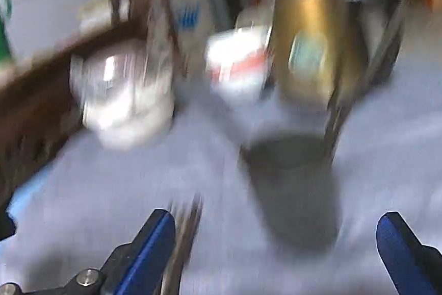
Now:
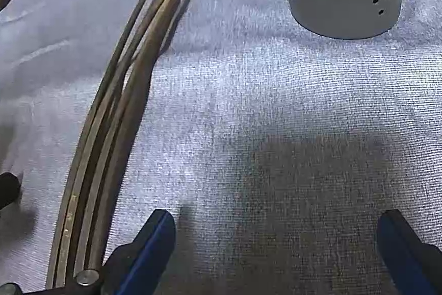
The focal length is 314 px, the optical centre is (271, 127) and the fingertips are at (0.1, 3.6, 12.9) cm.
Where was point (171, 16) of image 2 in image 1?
[188, 239]
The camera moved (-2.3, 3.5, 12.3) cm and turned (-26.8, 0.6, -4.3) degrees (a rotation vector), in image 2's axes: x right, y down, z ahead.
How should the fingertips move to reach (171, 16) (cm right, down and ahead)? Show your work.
In image 1: (188, 239)
Lens distortion: too large to triangulate
Depth by eye: about 20.4 cm
Right of the camera: about -7.1 cm
Down from the camera: about -7.9 cm
Offset = (right, down, depth) - fingertips = (-7.1, -7.9, 20.4) - (0.1, 3.6, 12.9) = (-7.2, -11.5, 7.5) cm
If I closed now, would that point be between the fingertips? no
